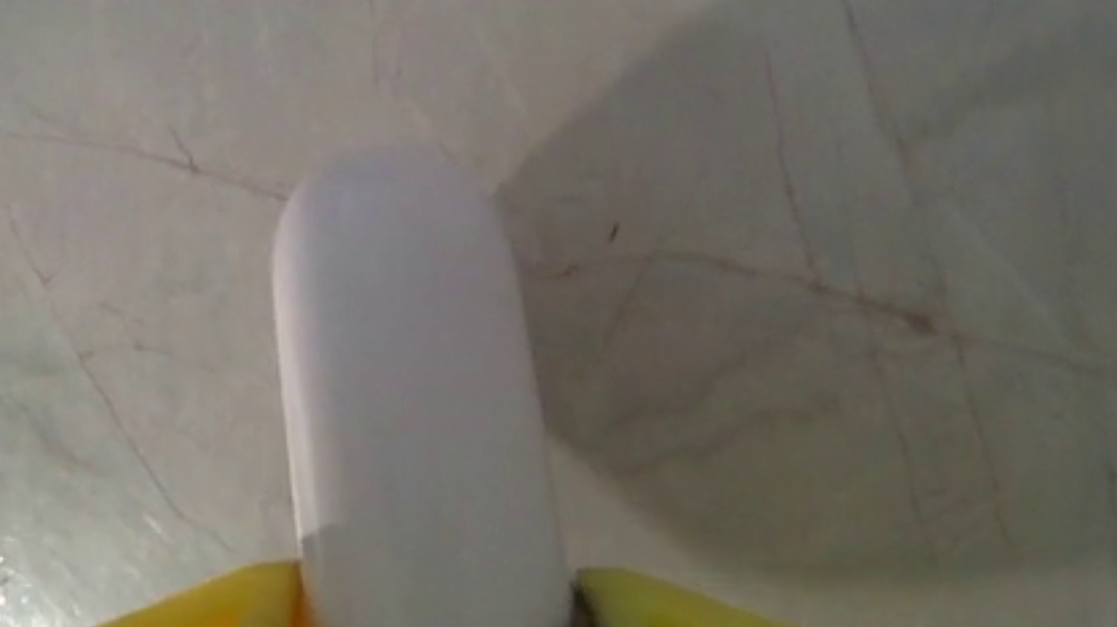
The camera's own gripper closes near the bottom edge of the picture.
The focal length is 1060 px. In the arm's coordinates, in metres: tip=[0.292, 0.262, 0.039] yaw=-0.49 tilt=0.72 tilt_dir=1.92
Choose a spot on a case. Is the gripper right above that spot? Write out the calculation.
Case: pixel (413, 462)
Where the gripper would land: (443, 623)
Offset right in the picture ≈ 0.004 m
Offset up in the picture ≈ 0.017 m
Picture right, in the arm's axes = (cos(yaw), sin(yaw)) = (cos(-0.49), sin(-0.49)) = (0.882, -0.471)
Picture up, in the arm's axes = (-sin(yaw), cos(yaw)) = (0.471, 0.882)
Move = offset right * picture right + offset up * picture up = 0.004 * (0.882, -0.471) + 0.017 * (0.471, 0.882) = (0.012, 0.013) m
Target = tip + move = (0.292, 0.262) + (0.012, 0.013) = (0.304, 0.275) m
Length of the move = sqrt(0.012^2 + 0.013^2) = 0.018 m
Lined up (within 0.02 m)? 0.018 < 0.02, so yes
